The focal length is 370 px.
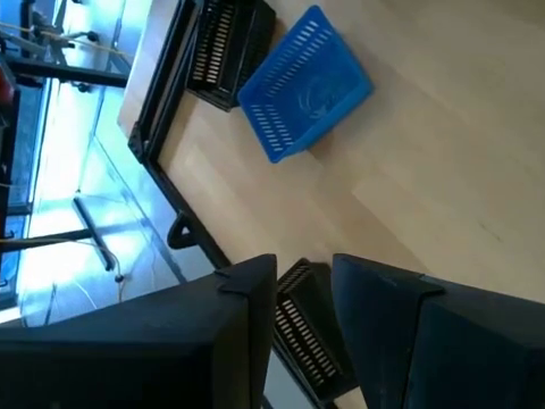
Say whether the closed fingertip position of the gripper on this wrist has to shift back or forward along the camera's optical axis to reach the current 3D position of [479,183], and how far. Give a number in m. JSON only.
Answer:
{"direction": "forward", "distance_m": 0.250}

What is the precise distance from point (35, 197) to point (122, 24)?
244.4 cm

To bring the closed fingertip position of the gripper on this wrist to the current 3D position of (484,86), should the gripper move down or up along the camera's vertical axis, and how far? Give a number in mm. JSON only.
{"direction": "up", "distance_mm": 133}

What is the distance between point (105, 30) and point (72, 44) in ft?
1.30

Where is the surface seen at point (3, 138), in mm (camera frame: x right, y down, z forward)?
(-1443, -357, 1959)

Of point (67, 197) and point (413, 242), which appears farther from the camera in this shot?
point (67, 197)

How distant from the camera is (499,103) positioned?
34.3 centimetres

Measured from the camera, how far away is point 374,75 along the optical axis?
42.9 centimetres

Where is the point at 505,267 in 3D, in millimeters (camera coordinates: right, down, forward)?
(223, 60, 348)

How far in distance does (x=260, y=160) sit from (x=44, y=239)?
123.63 inches

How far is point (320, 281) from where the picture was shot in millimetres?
498

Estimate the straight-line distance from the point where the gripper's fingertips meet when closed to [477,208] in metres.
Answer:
0.32

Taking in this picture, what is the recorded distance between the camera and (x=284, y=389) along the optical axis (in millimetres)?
544

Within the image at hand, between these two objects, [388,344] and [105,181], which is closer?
[388,344]

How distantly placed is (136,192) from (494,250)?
8.794 ft

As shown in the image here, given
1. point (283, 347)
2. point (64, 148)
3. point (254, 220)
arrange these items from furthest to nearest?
point (64, 148) > point (254, 220) > point (283, 347)

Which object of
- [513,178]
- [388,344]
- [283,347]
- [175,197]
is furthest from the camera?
[175,197]

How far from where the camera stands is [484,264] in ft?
1.18

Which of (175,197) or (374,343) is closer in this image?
(374,343)

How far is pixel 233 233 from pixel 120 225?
2.63m

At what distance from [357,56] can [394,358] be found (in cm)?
43.7

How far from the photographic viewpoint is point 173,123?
736mm

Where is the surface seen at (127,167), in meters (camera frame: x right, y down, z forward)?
(-1.103, -0.280, 2.799)

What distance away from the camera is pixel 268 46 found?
52.7 centimetres

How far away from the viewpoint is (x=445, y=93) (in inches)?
14.81

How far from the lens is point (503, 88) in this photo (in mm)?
340

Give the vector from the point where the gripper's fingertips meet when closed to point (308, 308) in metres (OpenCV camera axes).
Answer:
(0.040, 0.126, 0.408)
